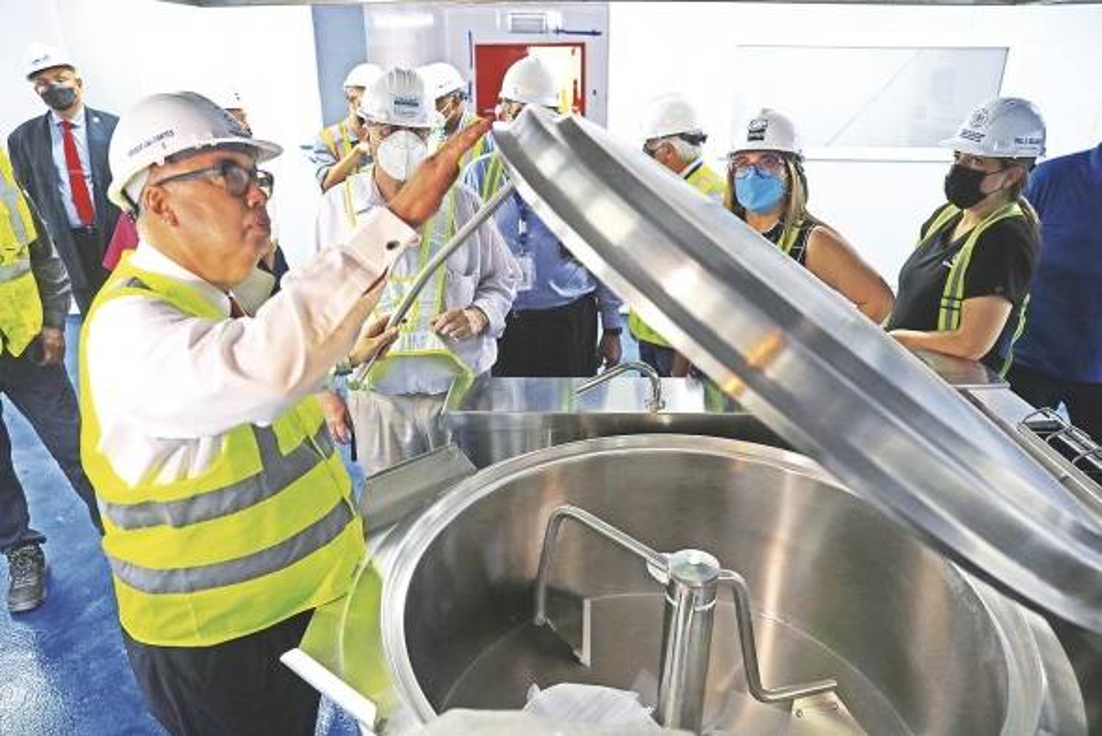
Prompt: Tell me the distance between the eyeglasses seen at (228, 178) and the man in white hard hat seen at (445, 297).
(A) 11 ft (B) 3 ft (C) 2 ft (D) 6 ft
Response: B

Prompt: is the man in white hard hat seen at (445, 297) over 2 ft wide
(A) No (B) Yes
Response: A

Prompt: Which object has the greater depth, the man in white hard hat seen at (445, 297) or the eyeglasses seen at (228, 178)?
(A) the man in white hard hat (B) the eyeglasses
Response: A

